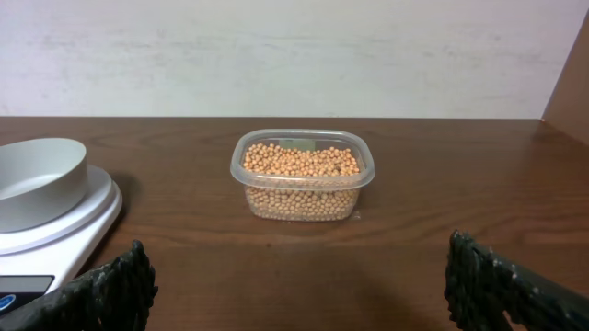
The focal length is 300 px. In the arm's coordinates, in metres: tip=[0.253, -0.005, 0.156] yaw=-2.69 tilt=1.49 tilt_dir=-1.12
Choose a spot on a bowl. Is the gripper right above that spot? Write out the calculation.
Bowl: pixel (29, 176)
Going straight down, the gripper lands: below the image
Offset right in the image ≈ -0.304 m
Offset up in the image ≈ 0.224 m
Image right, in the arm's axes = (cos(yaw), sin(yaw)) = (cos(-2.69), sin(-2.69)) = (-0.900, -0.436)
Image up, in the arm's axes = (-sin(yaw), cos(yaw)) = (0.436, -0.900)
Move = offset right × image right + offset up × image up = -0.304 × (-0.900, -0.436) + 0.224 × (0.436, -0.900) = (0.371, -0.069) m
New position = tip + move = (0.253, -0.005) + (0.371, -0.069) = (0.624, -0.074) m
Distance to move = √(0.371² + (-0.069)²) = 0.377 m
Lined up (within 0.02 m)? 0.377 ≥ 0.02, so no
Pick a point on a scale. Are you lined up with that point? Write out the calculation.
Scale: pixel (46, 251)
Going straight down, the gripper lands: below the image
Offset right in the image ≈ -0.233 m
Offset up in the image ≈ 0.139 m
Image right, in the arm's axes = (cos(yaw), sin(yaw)) = (cos(-2.69), sin(-2.69)) = (-0.900, -0.436)
Image up, in the arm's axes = (-sin(yaw), cos(yaw)) = (0.436, -0.900)
Move = offset right × image right + offset up × image up = -0.233 × (-0.900, -0.436) + 0.139 × (0.436, -0.900) = (0.270, -0.024) m
New position = tip + move = (0.253, -0.005) + (0.270, -0.024) = (0.523, -0.029) m
Distance to move = √(0.270² + (-0.024)²) = 0.271 m
Lined up (within 0.02 m)? 0.271 ≥ 0.02, so no
